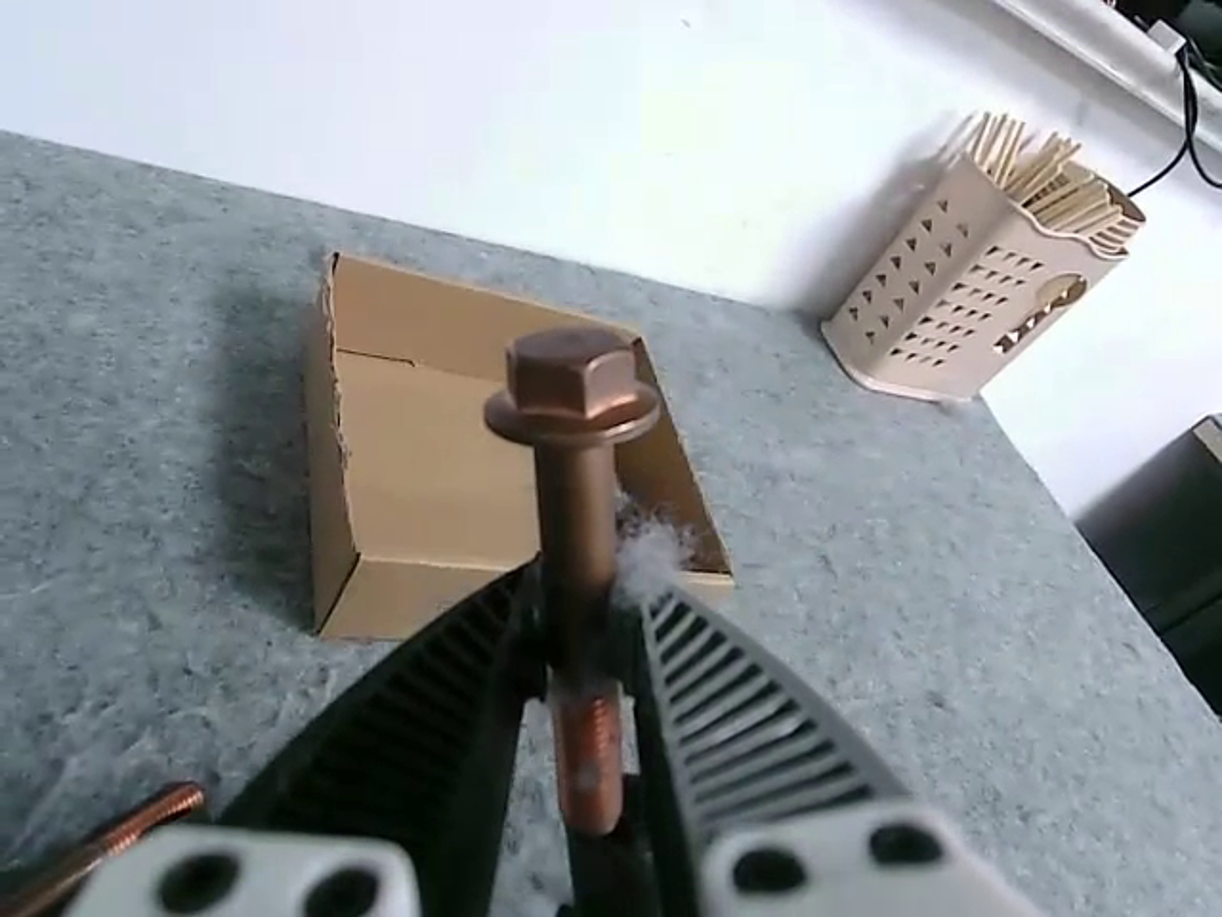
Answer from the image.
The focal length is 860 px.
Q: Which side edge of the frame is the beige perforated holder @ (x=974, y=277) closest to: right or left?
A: right
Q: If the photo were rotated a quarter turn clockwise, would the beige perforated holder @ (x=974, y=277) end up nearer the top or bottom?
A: bottom
